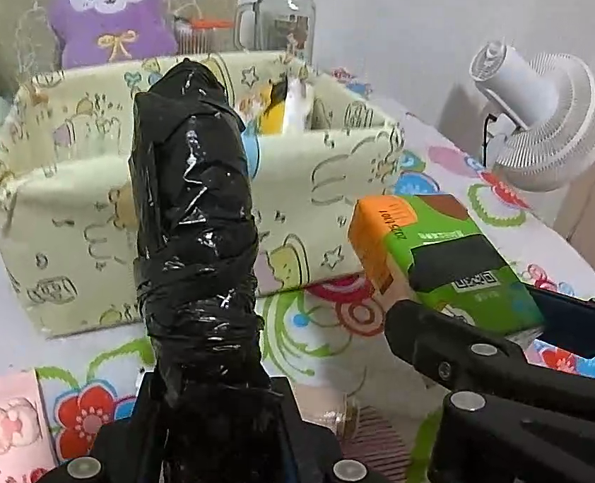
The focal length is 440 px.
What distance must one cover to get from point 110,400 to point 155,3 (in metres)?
0.46

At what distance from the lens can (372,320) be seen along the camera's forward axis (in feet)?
0.78

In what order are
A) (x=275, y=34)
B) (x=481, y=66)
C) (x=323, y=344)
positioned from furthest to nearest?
1. (x=481, y=66)
2. (x=275, y=34)
3. (x=323, y=344)

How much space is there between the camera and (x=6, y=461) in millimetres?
131

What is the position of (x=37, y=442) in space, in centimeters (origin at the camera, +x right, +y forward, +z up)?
(-10.6, 14.3, -8.4)

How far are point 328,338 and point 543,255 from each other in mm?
212

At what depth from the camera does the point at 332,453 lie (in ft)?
0.27

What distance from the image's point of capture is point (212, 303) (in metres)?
0.09

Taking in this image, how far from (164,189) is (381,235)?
86 mm

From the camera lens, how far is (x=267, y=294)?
0.773 feet

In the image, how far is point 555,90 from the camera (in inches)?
26.06

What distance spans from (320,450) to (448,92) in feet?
2.86

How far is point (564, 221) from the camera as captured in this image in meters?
1.19

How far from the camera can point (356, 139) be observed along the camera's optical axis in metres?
0.20

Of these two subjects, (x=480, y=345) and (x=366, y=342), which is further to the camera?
(x=366, y=342)

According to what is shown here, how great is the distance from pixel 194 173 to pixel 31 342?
167 millimetres

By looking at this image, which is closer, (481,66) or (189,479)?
(189,479)

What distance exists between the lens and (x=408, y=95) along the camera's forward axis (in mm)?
788

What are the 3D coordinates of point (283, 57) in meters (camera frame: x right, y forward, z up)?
(-0.006, 0.307, 0.138)

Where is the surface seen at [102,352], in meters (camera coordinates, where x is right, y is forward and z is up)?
(-0.096, 0.196, -0.055)

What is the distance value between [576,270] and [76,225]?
35.8 cm

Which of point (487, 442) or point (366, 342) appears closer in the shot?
point (487, 442)

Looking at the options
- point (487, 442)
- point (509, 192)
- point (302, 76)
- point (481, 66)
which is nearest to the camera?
point (487, 442)
